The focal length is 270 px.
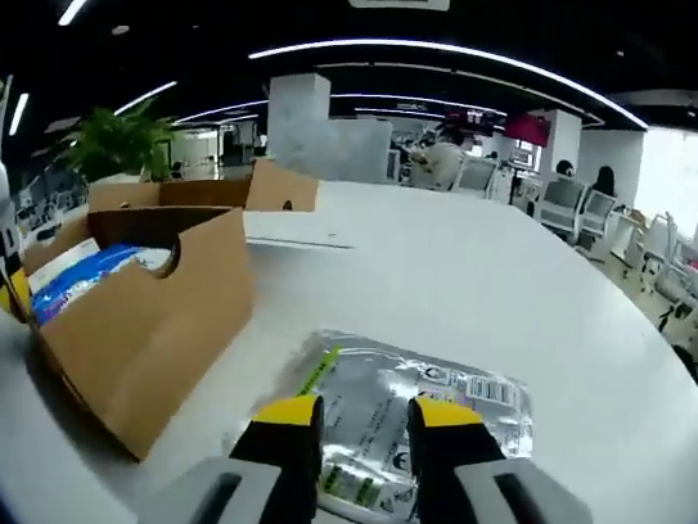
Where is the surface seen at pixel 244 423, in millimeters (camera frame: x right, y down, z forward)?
(-59, 89, 124)

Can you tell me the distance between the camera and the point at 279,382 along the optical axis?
0.155m

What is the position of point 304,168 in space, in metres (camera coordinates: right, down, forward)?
(-0.179, -0.373, 1.027)

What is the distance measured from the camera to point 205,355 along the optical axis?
15.5 centimetres

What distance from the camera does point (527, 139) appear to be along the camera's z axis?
2.673 metres

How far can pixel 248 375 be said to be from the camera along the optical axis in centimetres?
15.8

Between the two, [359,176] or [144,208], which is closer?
[144,208]

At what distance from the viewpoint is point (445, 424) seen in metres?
0.079

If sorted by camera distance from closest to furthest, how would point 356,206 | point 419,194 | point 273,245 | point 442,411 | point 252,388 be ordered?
point 442,411, point 252,388, point 273,245, point 356,206, point 419,194

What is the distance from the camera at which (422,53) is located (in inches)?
126.68

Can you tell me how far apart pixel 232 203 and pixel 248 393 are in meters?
0.275

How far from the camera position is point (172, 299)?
0.124 m

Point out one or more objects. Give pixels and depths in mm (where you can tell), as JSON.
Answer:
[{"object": "potted plant", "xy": [125, 138]}, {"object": "silvery plastic packet", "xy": [437, 394]}, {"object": "box", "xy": [156, 316], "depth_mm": 111}]

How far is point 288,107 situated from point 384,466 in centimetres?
512.8

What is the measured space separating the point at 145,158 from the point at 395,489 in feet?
2.741

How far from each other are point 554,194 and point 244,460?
2777 millimetres

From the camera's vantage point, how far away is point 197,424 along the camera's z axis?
11.7 centimetres

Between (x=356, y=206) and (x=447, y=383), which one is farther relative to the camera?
(x=356, y=206)
